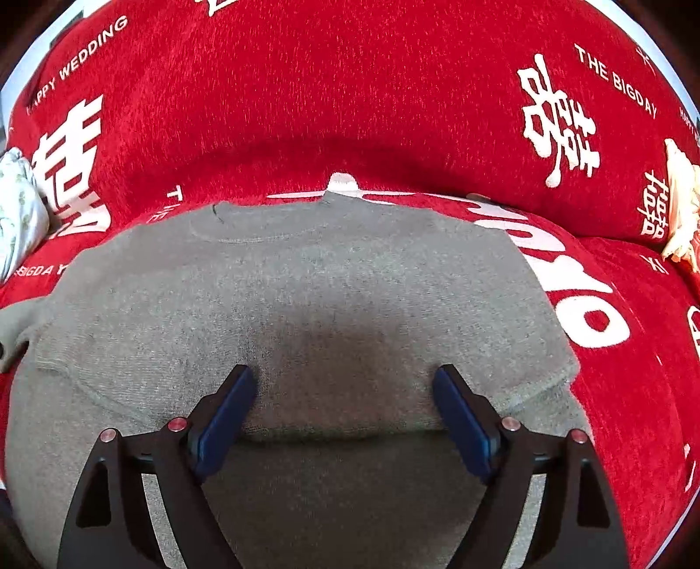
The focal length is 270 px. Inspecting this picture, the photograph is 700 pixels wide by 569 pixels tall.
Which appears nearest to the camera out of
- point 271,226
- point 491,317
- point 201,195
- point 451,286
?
point 491,317

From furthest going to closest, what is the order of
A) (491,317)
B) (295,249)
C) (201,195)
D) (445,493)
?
1. (201,195)
2. (295,249)
3. (491,317)
4. (445,493)

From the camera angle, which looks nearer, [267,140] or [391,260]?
[391,260]

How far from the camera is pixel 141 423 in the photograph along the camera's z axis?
0.316 ft

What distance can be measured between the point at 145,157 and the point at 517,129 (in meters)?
0.490

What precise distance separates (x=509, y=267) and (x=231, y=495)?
22.0cm

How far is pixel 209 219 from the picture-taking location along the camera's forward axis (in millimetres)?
244

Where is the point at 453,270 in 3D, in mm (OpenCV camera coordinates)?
(77, -20, 176)

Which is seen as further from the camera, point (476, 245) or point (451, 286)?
point (476, 245)

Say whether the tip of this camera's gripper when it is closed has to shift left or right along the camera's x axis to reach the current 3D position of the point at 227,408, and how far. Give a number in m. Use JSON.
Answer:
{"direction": "left", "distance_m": 0.042}

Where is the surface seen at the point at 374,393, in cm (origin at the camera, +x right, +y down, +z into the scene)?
(1.4, 4.2, 11.5)

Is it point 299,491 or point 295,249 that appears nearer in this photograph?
point 299,491

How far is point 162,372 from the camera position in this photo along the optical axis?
0.118 metres

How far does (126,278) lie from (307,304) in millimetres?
170

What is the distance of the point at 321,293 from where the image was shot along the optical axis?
16.1 centimetres

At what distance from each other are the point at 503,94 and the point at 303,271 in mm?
316

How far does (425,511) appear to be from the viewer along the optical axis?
0.077 m

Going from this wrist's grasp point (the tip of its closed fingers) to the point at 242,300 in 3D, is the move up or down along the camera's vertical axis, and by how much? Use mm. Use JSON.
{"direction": "up", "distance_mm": 36}

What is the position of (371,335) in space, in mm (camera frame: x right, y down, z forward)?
(15, 19, 138)

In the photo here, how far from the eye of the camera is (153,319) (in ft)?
0.475

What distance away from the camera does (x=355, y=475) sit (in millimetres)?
89

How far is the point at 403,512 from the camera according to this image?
7.7cm

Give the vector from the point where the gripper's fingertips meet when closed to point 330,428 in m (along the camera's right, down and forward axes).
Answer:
(-0.007, 0.017, -0.026)

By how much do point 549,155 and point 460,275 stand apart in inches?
10.41

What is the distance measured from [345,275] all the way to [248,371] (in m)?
0.090

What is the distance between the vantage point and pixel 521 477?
0.047m

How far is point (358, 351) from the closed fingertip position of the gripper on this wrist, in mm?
13
